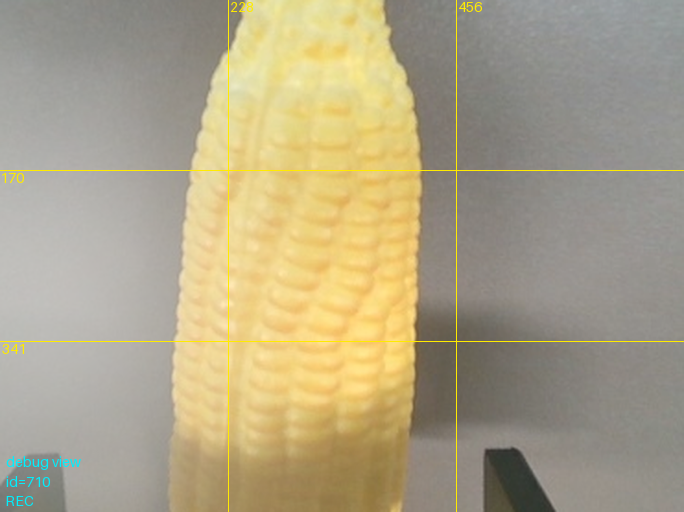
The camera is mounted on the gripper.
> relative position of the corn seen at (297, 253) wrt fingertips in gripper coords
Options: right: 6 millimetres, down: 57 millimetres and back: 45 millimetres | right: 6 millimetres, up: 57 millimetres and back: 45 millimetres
right: 6 millimetres, up: 57 millimetres and back: 45 millimetres
